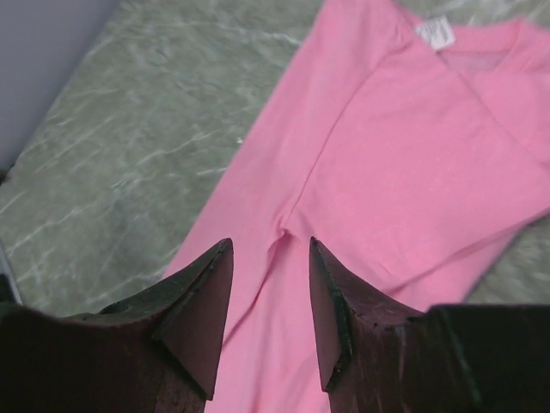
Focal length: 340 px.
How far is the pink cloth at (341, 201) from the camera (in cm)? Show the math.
Real span ≈ 25.3 cm
Edges: (244, 144), (475, 280)
Span in the image = √((475 - 244)² + (280 - 144)²) = 268 px
Distance = focal length × real span / span in the image = 340 × 25.3 / 268 = 32.1 cm
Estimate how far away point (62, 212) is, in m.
0.504
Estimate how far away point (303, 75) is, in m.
0.350
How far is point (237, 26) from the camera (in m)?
0.398
